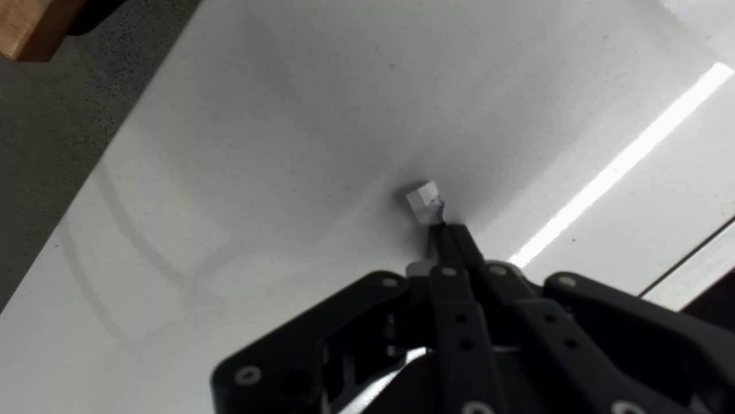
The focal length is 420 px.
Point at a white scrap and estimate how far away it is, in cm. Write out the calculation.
Pixel: (424, 201)
Edges: (418, 185), (433, 224)
Apparent span = sqrt((433 - 418)**2 + (224 - 185)**2) = 42 px
Real span ~ 1.7 cm
Distance from the camera = focal length * real span / apparent span = 420 * 1.7 / 42 = 17.0 cm
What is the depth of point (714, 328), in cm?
10.1
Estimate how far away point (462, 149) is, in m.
0.158
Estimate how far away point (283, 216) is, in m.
0.168
